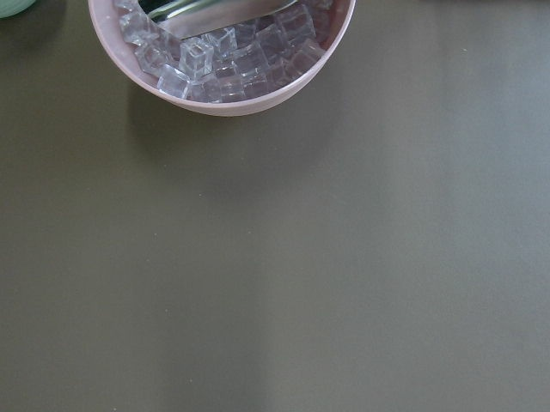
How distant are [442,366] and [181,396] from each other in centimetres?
22.6

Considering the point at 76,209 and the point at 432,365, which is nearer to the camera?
the point at 432,365

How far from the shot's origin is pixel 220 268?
0.36m

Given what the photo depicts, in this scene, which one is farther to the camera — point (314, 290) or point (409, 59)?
point (409, 59)

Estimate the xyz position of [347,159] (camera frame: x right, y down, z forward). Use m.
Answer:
(0.066, -0.042, 0.366)

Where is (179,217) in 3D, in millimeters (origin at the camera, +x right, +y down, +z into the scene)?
(-88, 12, 362)

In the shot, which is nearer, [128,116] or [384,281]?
[384,281]

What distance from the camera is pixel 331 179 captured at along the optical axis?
1.193 ft

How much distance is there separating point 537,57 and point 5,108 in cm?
50.7

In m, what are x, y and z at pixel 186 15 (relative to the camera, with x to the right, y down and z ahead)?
(-0.071, -0.151, 0.316)

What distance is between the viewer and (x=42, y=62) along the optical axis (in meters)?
0.38

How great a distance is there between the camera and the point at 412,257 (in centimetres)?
35.4

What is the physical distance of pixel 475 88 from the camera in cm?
37.1

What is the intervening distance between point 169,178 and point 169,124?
0.05 metres

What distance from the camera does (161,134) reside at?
1.220 feet

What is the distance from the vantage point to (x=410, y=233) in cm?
35.6

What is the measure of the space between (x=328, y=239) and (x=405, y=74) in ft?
0.56

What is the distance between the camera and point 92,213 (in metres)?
0.36

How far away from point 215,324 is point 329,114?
0.22m

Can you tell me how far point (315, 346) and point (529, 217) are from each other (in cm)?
22.3

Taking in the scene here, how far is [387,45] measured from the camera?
0.38m
